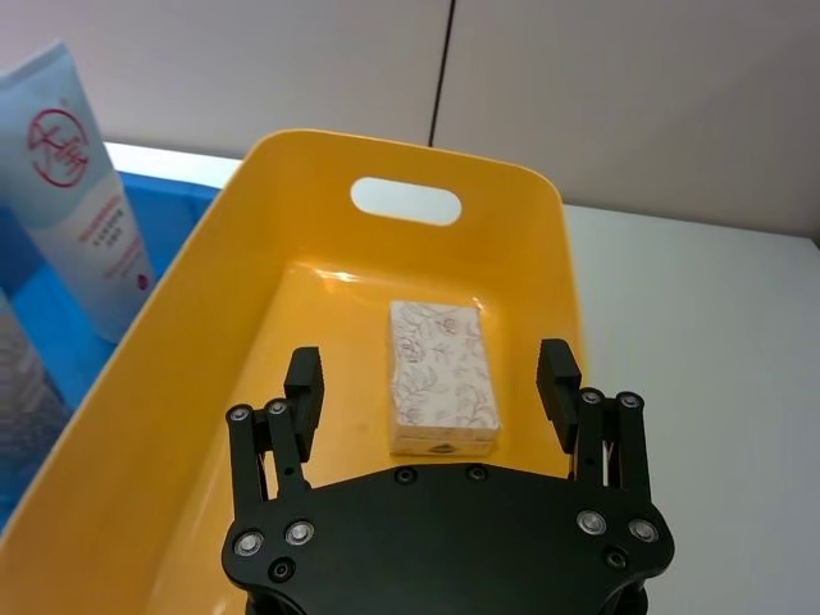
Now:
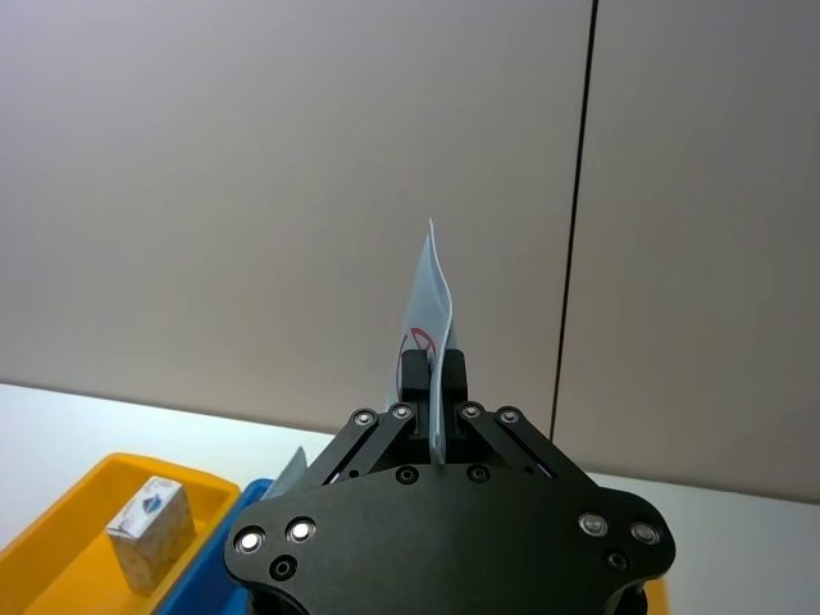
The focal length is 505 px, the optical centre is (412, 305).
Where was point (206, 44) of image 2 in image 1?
out of view
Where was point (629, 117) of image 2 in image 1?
out of view
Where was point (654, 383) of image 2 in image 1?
[557, 69]
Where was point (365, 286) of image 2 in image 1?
out of view
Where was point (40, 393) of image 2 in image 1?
out of view
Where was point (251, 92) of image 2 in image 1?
out of view
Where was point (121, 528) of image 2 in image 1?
out of view
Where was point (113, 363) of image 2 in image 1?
out of view
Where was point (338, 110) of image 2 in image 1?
out of view
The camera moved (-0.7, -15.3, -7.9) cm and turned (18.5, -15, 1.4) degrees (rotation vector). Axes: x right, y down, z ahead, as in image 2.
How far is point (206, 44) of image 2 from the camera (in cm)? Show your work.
Match in image 1: out of view, so can't triangulate
Depth by eye ≈ 45.7 cm
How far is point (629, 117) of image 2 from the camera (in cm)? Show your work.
Match in image 1: out of view, so can't triangulate
Depth by eye ≈ 40.8 cm
